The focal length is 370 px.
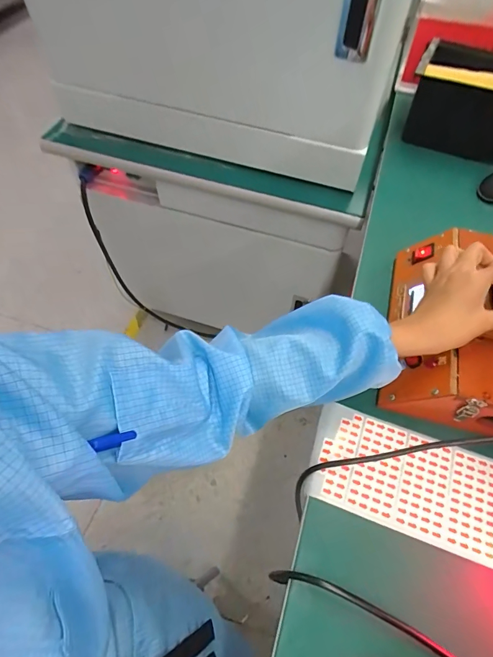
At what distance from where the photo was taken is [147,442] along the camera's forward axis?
30.3cm

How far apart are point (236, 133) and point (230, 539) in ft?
3.17

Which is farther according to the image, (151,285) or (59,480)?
(151,285)

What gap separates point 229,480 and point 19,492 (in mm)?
960

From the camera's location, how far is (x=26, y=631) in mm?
205

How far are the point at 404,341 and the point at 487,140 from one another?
54.3cm

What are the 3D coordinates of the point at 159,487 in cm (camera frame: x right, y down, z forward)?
(-24.7, 45.2, 105.7)

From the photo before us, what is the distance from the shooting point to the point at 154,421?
309mm

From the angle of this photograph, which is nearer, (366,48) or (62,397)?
(62,397)

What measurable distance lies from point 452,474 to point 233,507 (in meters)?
0.78

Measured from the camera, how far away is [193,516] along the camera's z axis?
3.362 ft

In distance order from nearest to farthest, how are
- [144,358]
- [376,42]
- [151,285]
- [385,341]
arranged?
1. [144,358]
2. [385,341]
3. [376,42]
4. [151,285]

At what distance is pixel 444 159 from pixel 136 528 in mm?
1126

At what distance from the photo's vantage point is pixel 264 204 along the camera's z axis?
2.561 ft

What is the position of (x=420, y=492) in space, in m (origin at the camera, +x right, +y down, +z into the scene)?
(0.184, 0.174, 0.382)

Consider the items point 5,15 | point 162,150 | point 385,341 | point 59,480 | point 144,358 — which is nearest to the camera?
point 59,480

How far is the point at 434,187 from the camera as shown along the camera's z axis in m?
0.69

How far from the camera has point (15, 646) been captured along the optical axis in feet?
0.65

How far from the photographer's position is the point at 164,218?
92.9 centimetres

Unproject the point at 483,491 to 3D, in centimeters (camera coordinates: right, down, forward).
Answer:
(25.2, 17.4, 38.0)

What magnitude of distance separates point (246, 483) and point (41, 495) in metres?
0.95

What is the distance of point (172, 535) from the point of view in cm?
99.4
